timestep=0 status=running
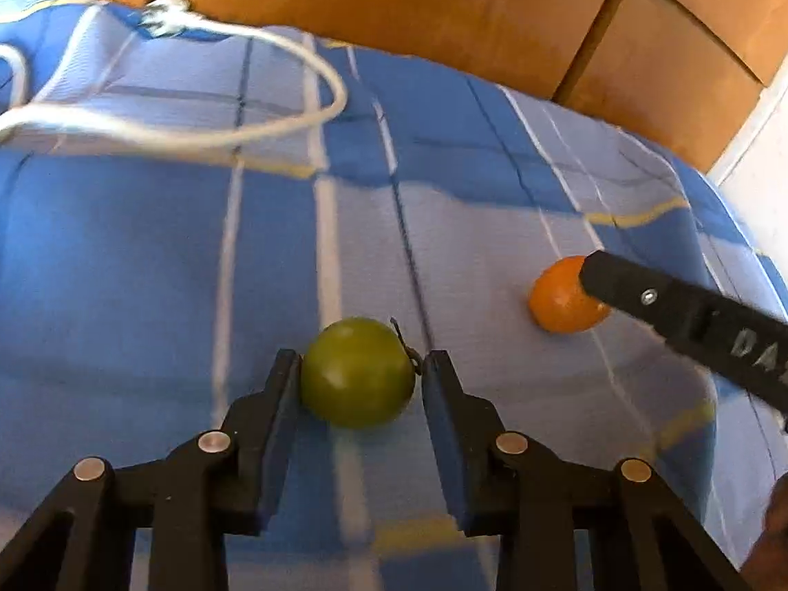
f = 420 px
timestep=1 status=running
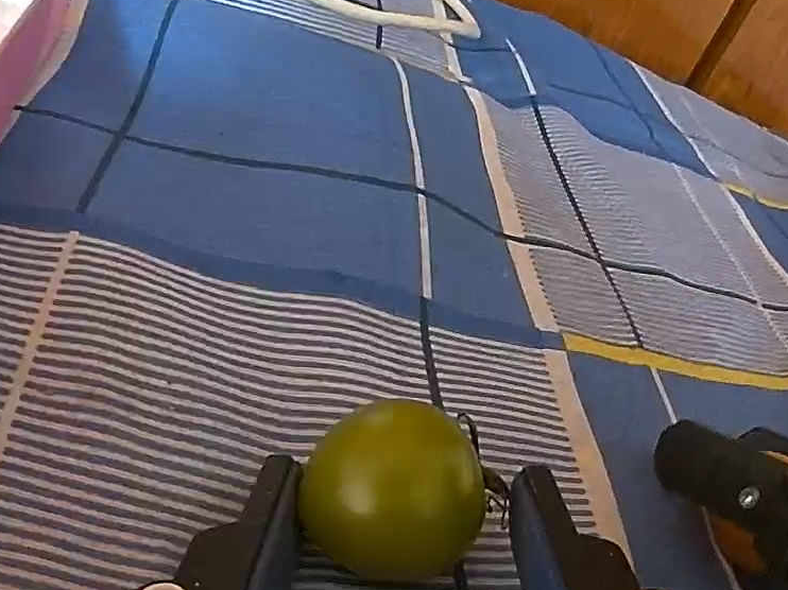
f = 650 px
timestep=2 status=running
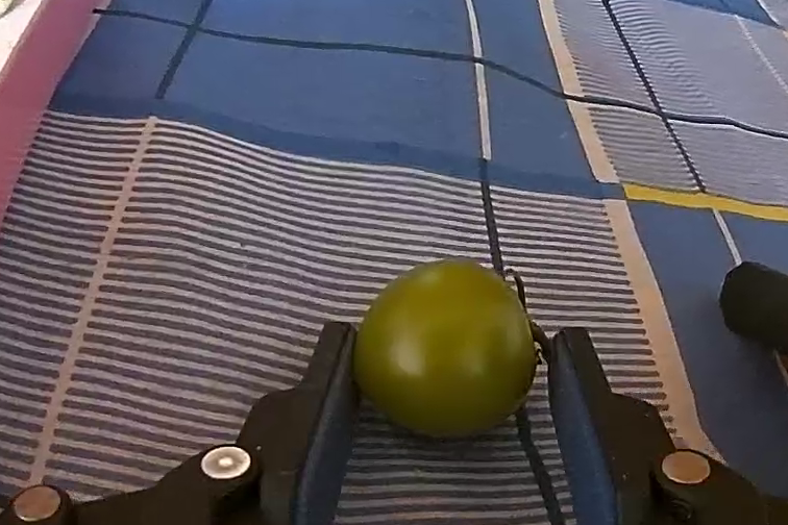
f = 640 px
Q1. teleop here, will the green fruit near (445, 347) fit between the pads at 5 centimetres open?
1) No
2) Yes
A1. 2)

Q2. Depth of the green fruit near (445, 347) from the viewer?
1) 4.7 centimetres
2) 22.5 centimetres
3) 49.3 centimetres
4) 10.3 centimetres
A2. 4)

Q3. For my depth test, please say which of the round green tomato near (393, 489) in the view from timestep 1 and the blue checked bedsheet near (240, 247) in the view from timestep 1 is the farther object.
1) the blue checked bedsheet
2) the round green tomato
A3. 1)

